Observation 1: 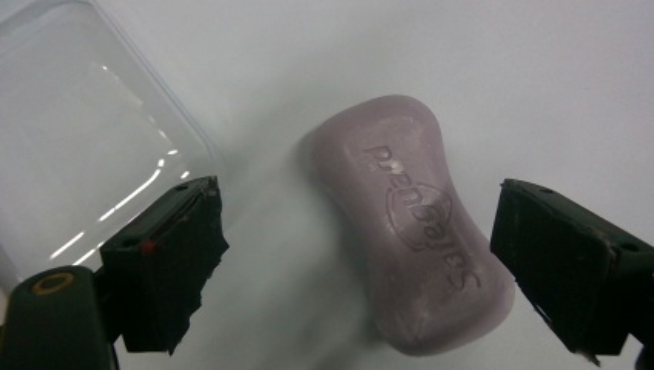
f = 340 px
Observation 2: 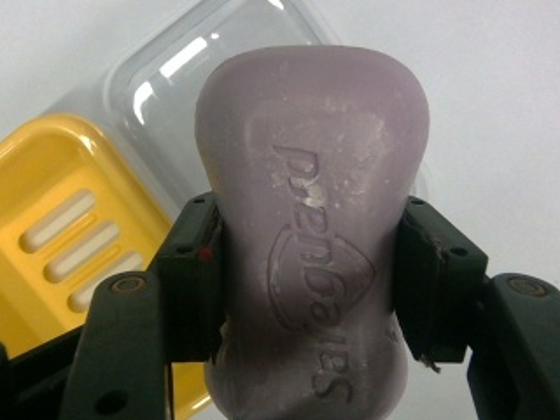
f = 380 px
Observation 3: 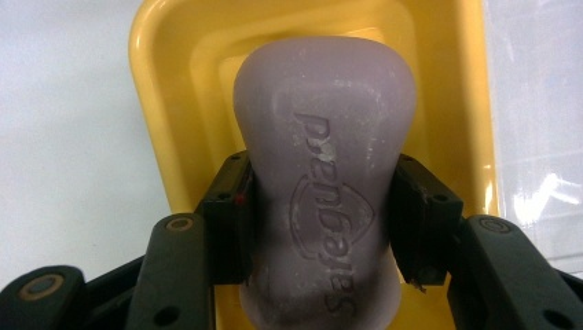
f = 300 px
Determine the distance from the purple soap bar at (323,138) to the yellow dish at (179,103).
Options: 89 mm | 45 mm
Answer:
45 mm
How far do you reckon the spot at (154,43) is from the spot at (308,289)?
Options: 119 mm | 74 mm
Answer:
74 mm
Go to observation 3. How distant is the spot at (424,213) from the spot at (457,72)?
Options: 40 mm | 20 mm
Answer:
40 mm
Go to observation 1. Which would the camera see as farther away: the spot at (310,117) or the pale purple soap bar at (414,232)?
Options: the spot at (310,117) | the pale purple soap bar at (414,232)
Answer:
the spot at (310,117)
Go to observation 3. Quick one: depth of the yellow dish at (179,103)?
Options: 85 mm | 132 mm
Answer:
85 mm
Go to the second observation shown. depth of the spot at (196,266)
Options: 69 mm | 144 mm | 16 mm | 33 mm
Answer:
69 mm
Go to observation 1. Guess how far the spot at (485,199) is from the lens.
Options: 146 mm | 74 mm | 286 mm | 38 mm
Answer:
146 mm
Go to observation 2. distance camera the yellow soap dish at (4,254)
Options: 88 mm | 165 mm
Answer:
165 mm
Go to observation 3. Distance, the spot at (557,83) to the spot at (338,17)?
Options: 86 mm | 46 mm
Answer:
86 mm
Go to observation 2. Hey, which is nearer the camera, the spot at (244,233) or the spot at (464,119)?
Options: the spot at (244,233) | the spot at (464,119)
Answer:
the spot at (244,233)
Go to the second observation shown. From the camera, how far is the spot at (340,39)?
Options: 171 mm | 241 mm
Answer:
171 mm
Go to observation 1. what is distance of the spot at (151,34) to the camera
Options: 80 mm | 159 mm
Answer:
159 mm
